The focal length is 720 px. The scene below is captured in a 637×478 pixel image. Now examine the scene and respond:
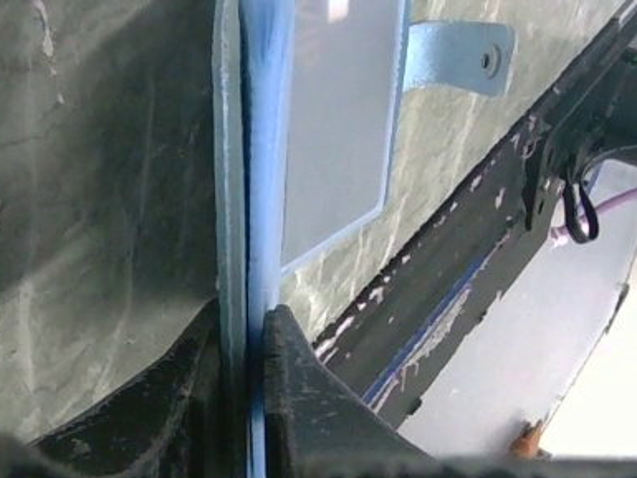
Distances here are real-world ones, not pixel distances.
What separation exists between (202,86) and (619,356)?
970mm

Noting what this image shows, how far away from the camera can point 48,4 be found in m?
0.126

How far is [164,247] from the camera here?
17.8 centimetres

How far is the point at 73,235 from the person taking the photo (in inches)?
6.01

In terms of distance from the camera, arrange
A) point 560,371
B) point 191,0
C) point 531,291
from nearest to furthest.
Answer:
1. point 191,0
2. point 531,291
3. point 560,371

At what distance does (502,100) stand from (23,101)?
24.5 centimetres

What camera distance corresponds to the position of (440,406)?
1.426ft

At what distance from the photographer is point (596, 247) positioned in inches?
26.06

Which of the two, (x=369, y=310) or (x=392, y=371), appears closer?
(x=369, y=310)

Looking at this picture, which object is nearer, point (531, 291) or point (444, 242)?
point (444, 242)

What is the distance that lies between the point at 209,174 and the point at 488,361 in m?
0.357

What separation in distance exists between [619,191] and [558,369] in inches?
10.27

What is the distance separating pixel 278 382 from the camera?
0.099 metres

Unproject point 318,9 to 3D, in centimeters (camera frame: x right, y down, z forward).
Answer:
(0.0, -6.0, 18.7)

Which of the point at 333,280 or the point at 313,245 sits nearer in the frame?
the point at 313,245

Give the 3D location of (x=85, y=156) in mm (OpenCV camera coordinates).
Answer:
(-49, -17, 147)

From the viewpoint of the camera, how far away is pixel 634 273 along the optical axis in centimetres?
102.5

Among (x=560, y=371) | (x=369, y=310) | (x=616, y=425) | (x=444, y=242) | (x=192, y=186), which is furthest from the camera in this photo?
(x=616, y=425)

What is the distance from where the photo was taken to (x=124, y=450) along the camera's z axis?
75 millimetres

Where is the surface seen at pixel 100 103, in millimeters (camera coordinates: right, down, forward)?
(-45, -28, 144)

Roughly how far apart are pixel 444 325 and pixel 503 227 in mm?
71

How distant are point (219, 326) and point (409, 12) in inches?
5.25

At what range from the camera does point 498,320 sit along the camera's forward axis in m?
0.471
